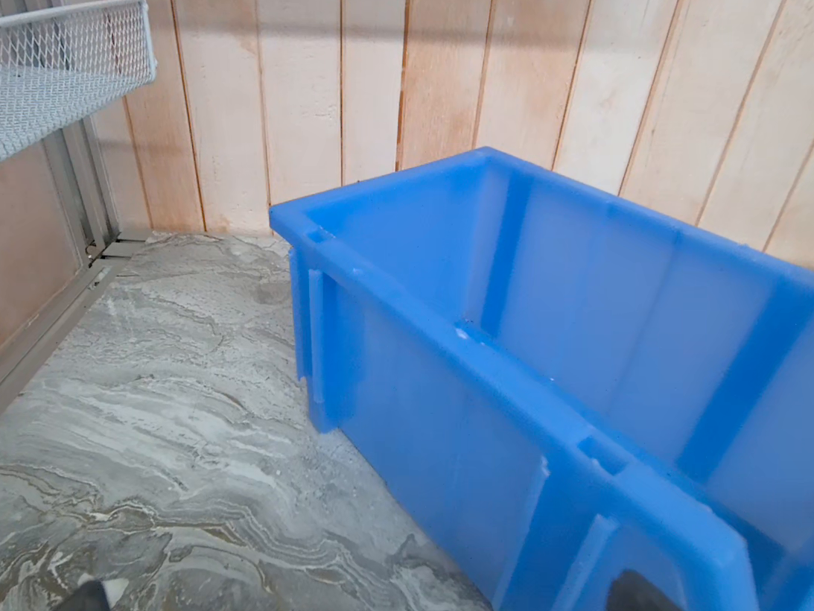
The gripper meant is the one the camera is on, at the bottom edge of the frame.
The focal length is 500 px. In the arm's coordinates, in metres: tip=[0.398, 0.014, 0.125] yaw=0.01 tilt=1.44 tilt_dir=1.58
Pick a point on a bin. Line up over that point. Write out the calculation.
Bin: pixel (608, 392)
Where the gripper would land: below the image
Offset right in the image ≈ 0.143 m
Offset up in the image ≈ 0.163 m
Image right, in the arm's axes = (cos(yaw), sin(yaw)) = (cos(0.01), sin(0.01)) = (1.000, 0.010)
Image up, in the arm's axes = (-sin(yaw), cos(yaw)) = (-0.010, 1.000)
Move = offset right · image right + offset up · image up = 0.143 · (1.000, 0.010) + 0.163 · (-0.010, 1.000) = (0.141, 0.164) m
New position = tip + move = (0.398, 0.014) + (0.141, 0.164) = (0.539, 0.178) m
Distance to move = √(0.141² + 0.164²) = 0.216 m
Lined up before the move (within 0.02 m)? 0.216 ≥ 0.02, so no
